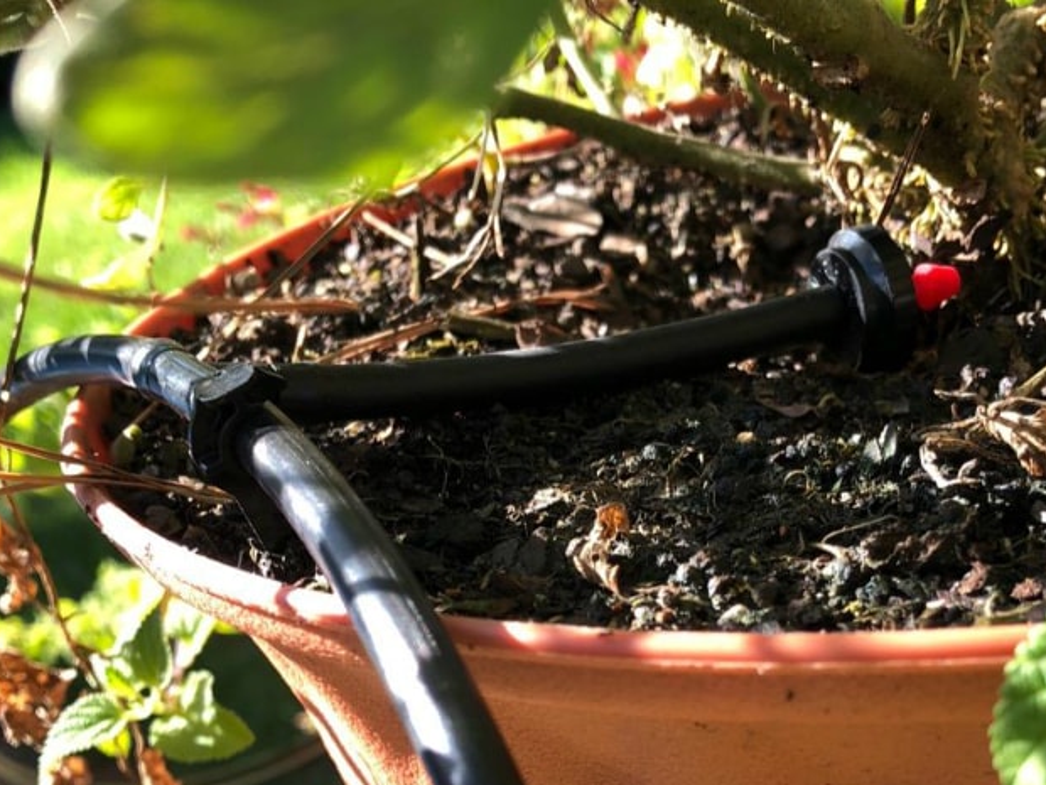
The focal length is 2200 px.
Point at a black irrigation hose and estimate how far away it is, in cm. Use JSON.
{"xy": [645, 355], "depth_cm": 63.5}
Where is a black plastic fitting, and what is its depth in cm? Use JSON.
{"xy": [220, 439], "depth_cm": 56.5}
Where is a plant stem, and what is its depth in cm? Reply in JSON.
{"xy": [662, 146], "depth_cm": 76.9}
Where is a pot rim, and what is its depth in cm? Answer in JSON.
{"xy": [539, 632], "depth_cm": 49.9}
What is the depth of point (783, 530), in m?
0.573
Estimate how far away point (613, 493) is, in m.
0.603
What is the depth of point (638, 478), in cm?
61.3
